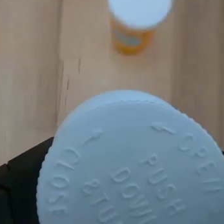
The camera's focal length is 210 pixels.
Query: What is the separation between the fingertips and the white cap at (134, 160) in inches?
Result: 1.9
